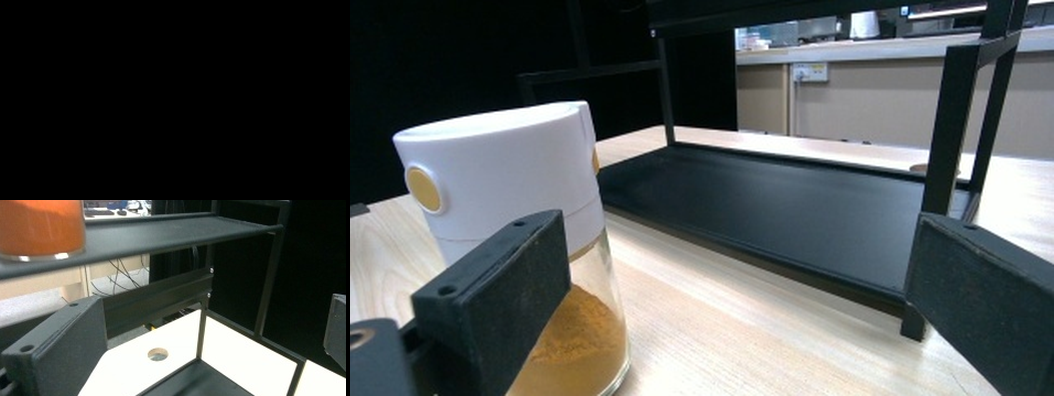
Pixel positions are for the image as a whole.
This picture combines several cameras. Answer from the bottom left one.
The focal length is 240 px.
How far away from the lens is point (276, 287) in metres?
1.20

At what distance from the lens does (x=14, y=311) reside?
6.323 ft

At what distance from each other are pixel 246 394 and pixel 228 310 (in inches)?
40.67

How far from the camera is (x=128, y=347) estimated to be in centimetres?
59.9

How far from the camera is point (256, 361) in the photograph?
0.55m

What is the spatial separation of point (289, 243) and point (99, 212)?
1362mm

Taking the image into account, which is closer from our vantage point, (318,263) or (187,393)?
(187,393)

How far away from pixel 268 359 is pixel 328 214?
75.8cm

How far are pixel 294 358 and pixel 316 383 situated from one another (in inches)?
7.95

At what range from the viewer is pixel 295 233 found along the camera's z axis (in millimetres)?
1052

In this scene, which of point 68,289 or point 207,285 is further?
point 68,289

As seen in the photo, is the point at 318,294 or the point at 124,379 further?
the point at 318,294

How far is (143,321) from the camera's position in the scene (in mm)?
364

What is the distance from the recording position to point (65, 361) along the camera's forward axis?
7.1 centimetres

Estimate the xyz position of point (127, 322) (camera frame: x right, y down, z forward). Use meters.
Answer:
(-0.063, 0.034, 0.344)

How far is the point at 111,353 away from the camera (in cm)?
58.0

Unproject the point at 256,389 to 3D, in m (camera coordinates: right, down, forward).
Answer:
(0.167, 0.184, 0.473)
